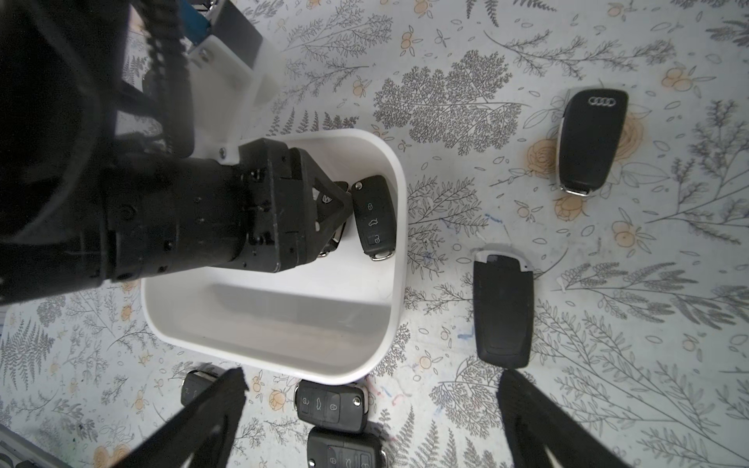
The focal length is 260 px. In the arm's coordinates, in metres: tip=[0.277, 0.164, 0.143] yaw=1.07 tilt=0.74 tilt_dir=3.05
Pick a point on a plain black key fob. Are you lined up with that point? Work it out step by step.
Plain black key fob: at (597, 108)
Going straight down, the gripper lands at: (426, 332)
Error right in the image ≈ 0.124 m
Error up in the image ≈ 0.148 m
Image right, in the arm's axes = (cos(yaw), sin(yaw)) = (cos(1.07), sin(1.07)) = (0.480, 0.877)
Image up, in the arm's axes = (-sin(yaw), cos(yaw)) = (-0.877, 0.480)
Move = error right × image right + error up × image up = 0.124 × (0.480, 0.877) + 0.148 × (-0.877, 0.480) = (-0.070, 0.180) m
New position = tip + move = (0.277, 0.164) + (-0.070, 0.180) = (0.207, 0.344) m
Length of the move = √((-0.070)² + 0.180²) = 0.193 m
Lined up (within 0.02 m)? 0.193 ≥ 0.02, so no
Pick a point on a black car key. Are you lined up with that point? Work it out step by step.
Black car key: at (329, 406)
Going straight down, the gripper lands at: (426, 332)
Error right in the image ≈ -0.080 m
Error up in the image ≈ -0.058 m
Image right, in the arm's axes = (cos(yaw), sin(yaw)) = (cos(1.07), sin(1.07)) = (0.480, 0.877)
Image up, in the arm's axes = (-sin(yaw), cos(yaw)) = (-0.877, 0.480)
Move = error right × image right + error up × image up = -0.080 × (0.480, 0.877) + (-0.058) × (-0.877, 0.480) = (0.012, -0.098) m
New position = tip + move = (0.277, 0.164) + (0.012, -0.098) = (0.289, 0.066) m
Length of the move = √(0.012² + (-0.098)²) = 0.099 m
Lined up (within 0.02 m)? 0.099 ≥ 0.02, so no
